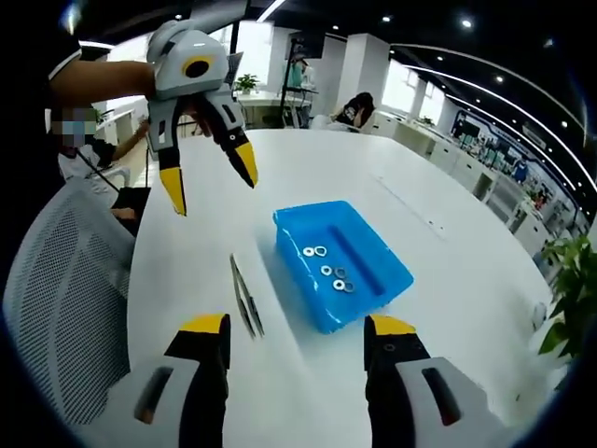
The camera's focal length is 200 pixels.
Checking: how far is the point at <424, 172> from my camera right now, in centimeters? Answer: 68cm
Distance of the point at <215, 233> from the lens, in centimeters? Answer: 29cm
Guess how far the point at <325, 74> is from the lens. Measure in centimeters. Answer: 344cm
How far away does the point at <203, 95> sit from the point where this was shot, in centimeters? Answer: 16cm
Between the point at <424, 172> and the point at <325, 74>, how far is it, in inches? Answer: 168in
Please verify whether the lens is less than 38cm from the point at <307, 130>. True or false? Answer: false
